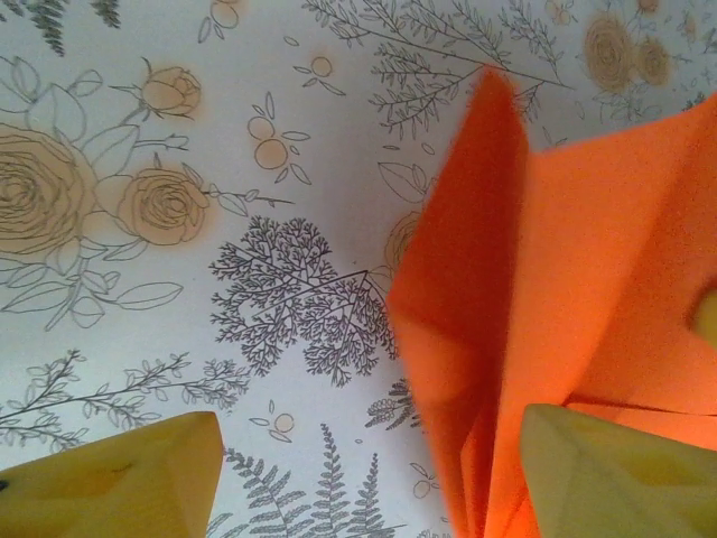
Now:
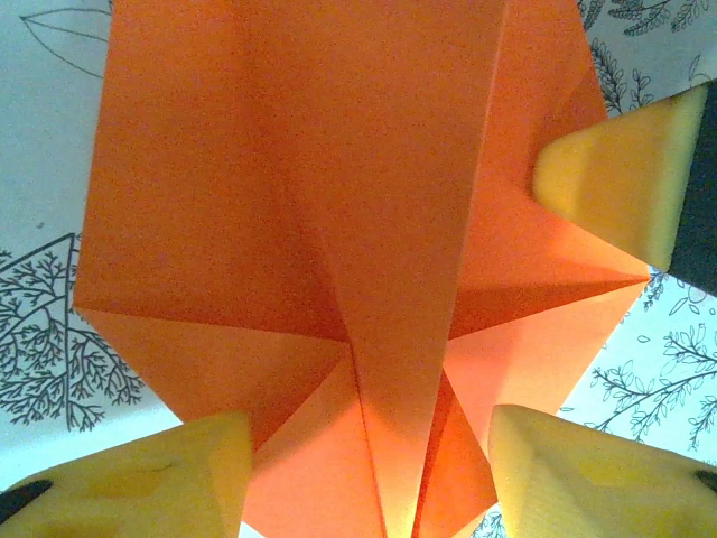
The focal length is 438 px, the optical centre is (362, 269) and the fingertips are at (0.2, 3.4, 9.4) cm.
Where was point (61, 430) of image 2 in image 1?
[327, 383]
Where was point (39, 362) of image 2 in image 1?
[331, 338]
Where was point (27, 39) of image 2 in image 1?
[377, 173]
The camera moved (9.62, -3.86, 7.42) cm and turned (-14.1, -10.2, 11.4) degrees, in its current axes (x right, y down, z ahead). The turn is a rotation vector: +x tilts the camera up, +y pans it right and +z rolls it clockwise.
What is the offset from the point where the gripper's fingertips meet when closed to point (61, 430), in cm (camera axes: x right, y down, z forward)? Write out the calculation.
Same point in image 1: (327, 383)
Lens distortion: small
With the camera's turn undone = (327, 383) rotated by (14.1, 10.2, -11.4) degrees = (417, 270)
Disparity in x = 417 - 61 = 356 px
Pixels from centre = 417 - 362 = 55 px
Depth = (focal length * move right - pixels from centre * move ahead) / disparity = (438 * 9.62 - 55 * 7.42) / 356 = (4213.56 - 408.1) / 356 = 3805.46 / 356 = 10.7 cm
Right of the camera: about -7.5 cm
Down from the camera: about 4.0 cm
From the fingertips = (right, down, depth) - fingertips = (-7.5, 4.0, 10.7) - (0.2, 3.4, 9.4) = (-7.7, 0.6, 1.3) cm
Between the fingers? no
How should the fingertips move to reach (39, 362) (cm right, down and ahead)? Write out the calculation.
Same point in image 1: (331, 338)
Lens distortion: small
With the camera's turn undone = (331, 338) rotated by (14.1, 10.2, -11.4) degrees = (413, 227)
Disparity in x = 413 - 39 = 374 px
Pixels from centre = 413 - 362 = 51 px
Depth = (focal length * move right - pixels from centre * move ahead) / disparity = (438 * 9.62 - 51 * 7.42) / 374 = (4213.56 - 378.42) / 374 = 3835.14 / 374 = 10.3 cm
Right of the camera = (x - centre x) * depth / focal length = (39 - 362) * 10.3 / 438 = -7.6 cm
Down from the camera = (y - centre y) * depth / focal length = (362 - 269) * 10.3 / 438 = 2.2 cm
From the fingertips = (right, down, depth) - fingertips = (-7.6, 2.2, 10.3) - (0.2, 3.4, 9.4) = (-7.8, -1.2, 0.9) cm
Between the fingers? no
